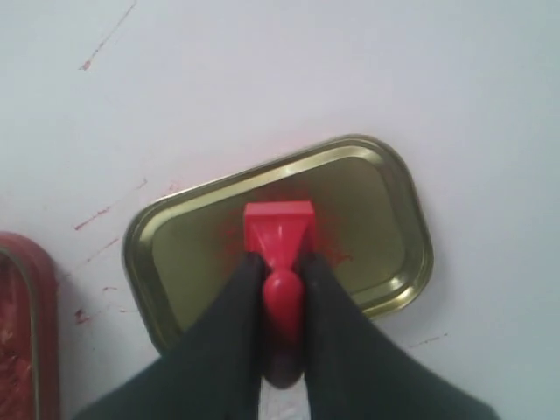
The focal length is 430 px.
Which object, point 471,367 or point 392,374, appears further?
point 471,367

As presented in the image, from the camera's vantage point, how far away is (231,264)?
0.197 meters

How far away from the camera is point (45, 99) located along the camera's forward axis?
7.51 inches

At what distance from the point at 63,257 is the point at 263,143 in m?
0.104

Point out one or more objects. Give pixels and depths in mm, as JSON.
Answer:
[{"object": "gold lid", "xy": [368, 201], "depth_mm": 195}, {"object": "red stamp", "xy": [277, 236], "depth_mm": 116}]

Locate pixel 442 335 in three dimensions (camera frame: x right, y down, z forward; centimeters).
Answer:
(7.5, 6.7, 20.1)

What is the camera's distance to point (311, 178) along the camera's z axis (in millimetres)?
194

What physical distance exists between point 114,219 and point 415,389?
164 mm

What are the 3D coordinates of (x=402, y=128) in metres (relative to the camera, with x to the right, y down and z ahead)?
(0.055, -0.028, 0.193)

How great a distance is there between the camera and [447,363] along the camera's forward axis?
0.663 feet

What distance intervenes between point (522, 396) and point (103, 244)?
207 mm

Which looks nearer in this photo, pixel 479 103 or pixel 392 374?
pixel 392 374

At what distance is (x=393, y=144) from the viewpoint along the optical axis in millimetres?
193

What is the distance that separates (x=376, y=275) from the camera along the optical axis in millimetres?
197

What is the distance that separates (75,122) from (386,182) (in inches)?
5.52

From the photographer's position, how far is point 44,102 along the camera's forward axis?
19.1 centimetres

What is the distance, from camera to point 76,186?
194mm
